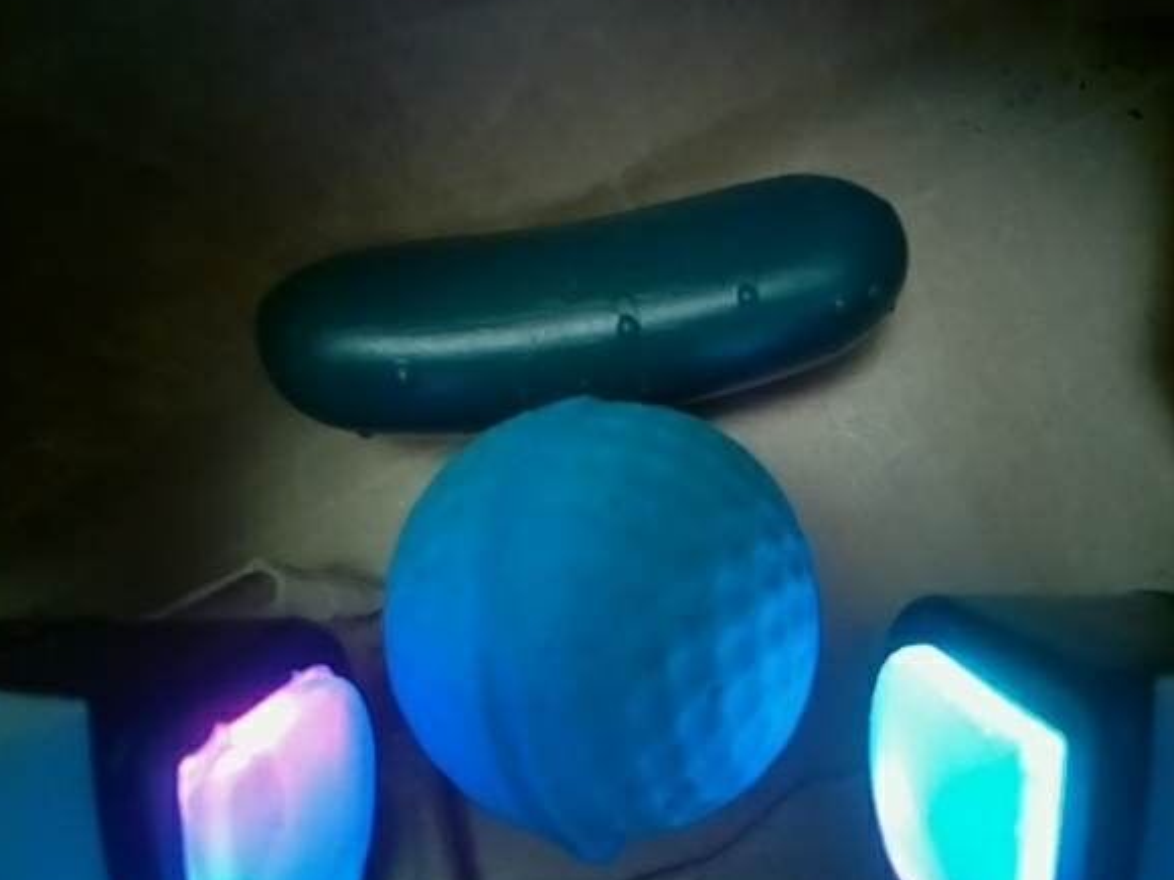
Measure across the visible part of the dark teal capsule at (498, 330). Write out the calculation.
Real size ≈ 7.6 cm
Endpoints: (268, 371), (907, 260)
Size in the image = √((907 − 268)² + (371 − 260)²) = 649 px
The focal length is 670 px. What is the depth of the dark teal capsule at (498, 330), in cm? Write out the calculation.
Distance = focal length × real size ÷ size in the image = 670 × 7.6 ÷ 649 = 7.8 cm
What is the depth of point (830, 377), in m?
0.085
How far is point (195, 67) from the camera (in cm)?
6.4
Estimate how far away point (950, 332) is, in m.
0.084
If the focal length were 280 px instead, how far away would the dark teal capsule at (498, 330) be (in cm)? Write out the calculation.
Distance = focal length × real size ÷ size in the image = 280 × 7.6 ÷ 649 = 3.3 cm
